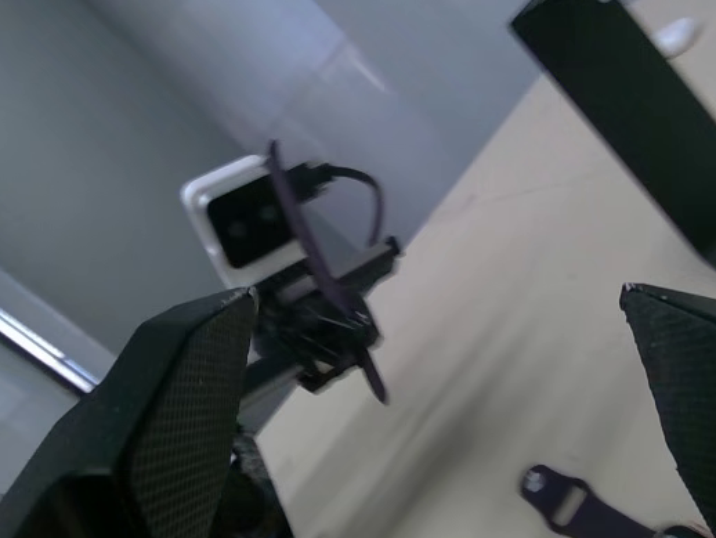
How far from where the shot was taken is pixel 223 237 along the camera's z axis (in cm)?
26.7

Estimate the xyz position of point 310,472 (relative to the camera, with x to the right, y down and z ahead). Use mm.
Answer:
(-43, 187, 503)

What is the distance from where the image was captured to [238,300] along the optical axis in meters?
0.092

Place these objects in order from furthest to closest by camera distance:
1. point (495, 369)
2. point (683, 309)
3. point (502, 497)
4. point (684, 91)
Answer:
point (495, 369) > point (502, 497) > point (684, 91) > point (683, 309)

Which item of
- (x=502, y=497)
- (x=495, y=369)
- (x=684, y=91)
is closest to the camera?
(x=684, y=91)

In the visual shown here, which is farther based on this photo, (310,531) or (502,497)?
(310,531)

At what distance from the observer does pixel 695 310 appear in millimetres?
77

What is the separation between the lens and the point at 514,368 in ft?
1.185

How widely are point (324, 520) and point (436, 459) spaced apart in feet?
0.398

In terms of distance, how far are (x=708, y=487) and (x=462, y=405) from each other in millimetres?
311

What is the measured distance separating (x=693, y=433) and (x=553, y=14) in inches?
7.43

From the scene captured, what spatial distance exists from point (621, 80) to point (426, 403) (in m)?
0.277

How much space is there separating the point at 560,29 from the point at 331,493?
37.8 centimetres

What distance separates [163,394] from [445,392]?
1.198ft

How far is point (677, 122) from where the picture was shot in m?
0.236

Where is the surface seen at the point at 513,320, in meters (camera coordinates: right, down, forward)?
(0.118, 0.039, 0.405)

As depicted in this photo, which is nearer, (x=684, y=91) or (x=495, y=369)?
(x=684, y=91)

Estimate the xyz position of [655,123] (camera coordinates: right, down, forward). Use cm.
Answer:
(13.6, -6.6, 23.5)

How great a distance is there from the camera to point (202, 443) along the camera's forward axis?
0.075m

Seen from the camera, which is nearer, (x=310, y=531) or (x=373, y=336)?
(x=373, y=336)

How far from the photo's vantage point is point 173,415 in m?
0.067

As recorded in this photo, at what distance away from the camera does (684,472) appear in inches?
3.28

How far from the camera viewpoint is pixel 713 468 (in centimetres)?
7.5
